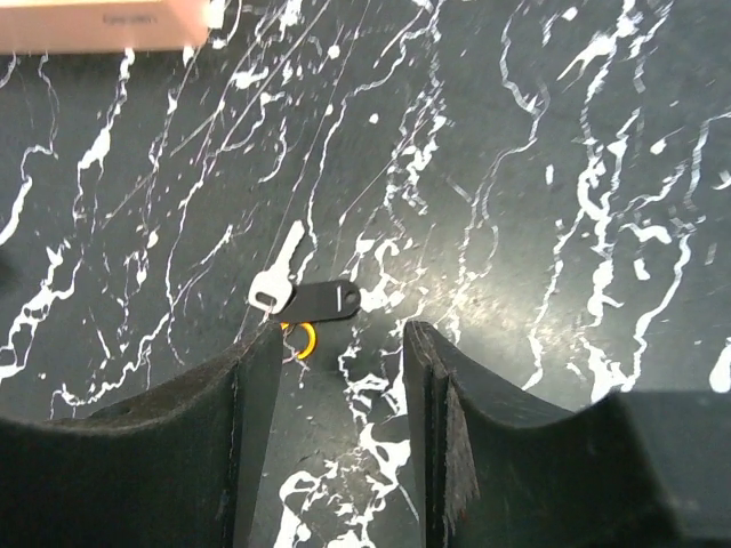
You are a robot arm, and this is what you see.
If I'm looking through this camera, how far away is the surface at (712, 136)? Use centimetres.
23.8 cm
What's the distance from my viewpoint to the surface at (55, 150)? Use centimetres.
27.4 cm
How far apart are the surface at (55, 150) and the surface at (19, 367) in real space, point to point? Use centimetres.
13.2 cm
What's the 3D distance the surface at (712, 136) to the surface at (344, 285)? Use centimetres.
21.3 cm
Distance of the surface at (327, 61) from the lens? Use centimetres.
26.4 cm
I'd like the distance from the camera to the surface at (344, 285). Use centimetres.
24.7 cm
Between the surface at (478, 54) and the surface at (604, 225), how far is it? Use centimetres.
12.0 cm
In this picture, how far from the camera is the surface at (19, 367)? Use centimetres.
26.1 cm
